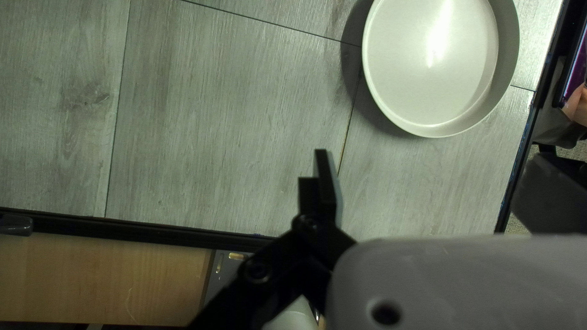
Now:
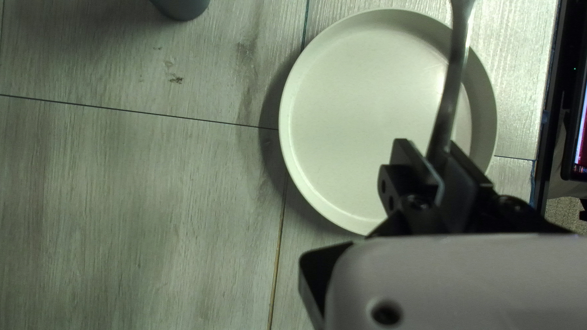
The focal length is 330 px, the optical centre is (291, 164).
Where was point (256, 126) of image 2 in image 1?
[339, 40]
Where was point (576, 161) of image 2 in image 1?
[564, 94]
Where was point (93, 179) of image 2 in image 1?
[209, 70]
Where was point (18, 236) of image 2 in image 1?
[146, 112]
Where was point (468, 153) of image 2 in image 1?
[491, 80]
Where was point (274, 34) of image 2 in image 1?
out of view
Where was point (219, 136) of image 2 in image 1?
[310, 45]
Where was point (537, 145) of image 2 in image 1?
[539, 79]
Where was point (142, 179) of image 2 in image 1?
[248, 74]
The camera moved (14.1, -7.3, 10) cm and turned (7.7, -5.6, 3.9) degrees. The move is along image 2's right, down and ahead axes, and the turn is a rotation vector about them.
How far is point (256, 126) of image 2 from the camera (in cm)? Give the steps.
In image 1: (339, 40)
Lens distortion: small
Corrected for the turn = (339, 40) rotated by (-7.7, 5.6, -3.9) degrees = (363, 83)
Parallax in x = 363 - 256 = 107 px
Pixels from centre = 363 - 291 = 72 px
Depth = (focal length * move right - pixels from centre * move ahead) / parallax = (330 * 14.1 - 72 * 10) / 107 = (4653 - 720) / 107 = 3933 / 107 = 36.8 cm
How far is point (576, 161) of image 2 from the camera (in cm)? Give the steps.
In image 1: (564, 94)
Lens distortion: small
Corrected for the turn = (564, 94) rotated by (-7.7, 5.6, -3.9) degrees = (611, 114)
Parallax in y = 114 - 161 = -47 px
Pixels from centre = 114 - 164 = -50 px
Depth = (focal length * move down - pixels from centre * move ahead) / parallax = (330 * (-7.3) - (-50) * 10) / (-47) = (-2409 - (-500)) / (-47) = -1909 / (-47) = 40.6 cm
